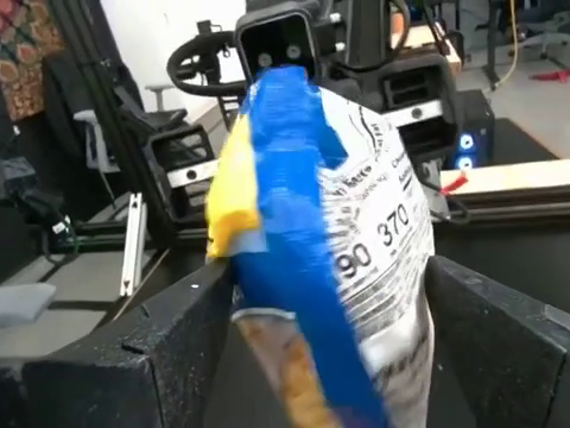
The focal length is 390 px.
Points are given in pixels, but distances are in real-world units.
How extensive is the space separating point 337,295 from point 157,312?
4.0cm

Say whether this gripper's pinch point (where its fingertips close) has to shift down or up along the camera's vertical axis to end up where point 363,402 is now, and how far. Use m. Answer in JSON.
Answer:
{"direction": "down", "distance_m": 0.031}

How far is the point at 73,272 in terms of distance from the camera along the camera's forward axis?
0.65 meters

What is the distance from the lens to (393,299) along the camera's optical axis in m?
0.10

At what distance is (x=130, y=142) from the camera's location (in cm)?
54.9

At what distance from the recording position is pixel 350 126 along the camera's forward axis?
110mm

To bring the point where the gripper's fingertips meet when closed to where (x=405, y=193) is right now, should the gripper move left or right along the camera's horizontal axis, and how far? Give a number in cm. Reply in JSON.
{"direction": "right", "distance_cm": 2.0}

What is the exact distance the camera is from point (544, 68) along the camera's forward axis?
134.84 inches

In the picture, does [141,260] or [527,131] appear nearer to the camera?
[141,260]

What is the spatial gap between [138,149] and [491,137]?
1.71 metres

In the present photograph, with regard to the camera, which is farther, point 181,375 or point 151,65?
point 151,65

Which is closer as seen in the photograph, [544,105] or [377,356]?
[377,356]

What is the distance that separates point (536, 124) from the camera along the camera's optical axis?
101.36 inches

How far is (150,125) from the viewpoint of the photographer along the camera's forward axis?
0.53 m

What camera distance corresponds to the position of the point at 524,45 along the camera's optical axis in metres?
3.68

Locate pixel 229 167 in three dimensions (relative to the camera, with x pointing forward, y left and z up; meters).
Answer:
(0.106, 0.015, 0.013)

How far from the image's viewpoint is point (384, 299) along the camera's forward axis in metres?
0.10

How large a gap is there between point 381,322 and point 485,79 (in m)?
4.08

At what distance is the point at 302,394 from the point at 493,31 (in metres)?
4.37

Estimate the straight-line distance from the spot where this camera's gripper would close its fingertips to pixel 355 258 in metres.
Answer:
0.02

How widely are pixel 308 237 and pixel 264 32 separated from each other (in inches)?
6.98

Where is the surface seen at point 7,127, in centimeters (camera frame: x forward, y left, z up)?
(58.8, 41.3, 12.8)

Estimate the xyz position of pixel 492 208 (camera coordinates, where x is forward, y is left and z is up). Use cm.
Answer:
(50.2, -27.7, 0.7)

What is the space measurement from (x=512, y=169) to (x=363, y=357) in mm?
618

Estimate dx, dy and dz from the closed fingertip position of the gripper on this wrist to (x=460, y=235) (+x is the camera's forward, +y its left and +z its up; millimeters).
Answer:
(381, -212, -11)

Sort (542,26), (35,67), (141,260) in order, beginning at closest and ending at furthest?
(141,260)
(35,67)
(542,26)

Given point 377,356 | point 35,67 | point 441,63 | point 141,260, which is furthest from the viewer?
point 35,67
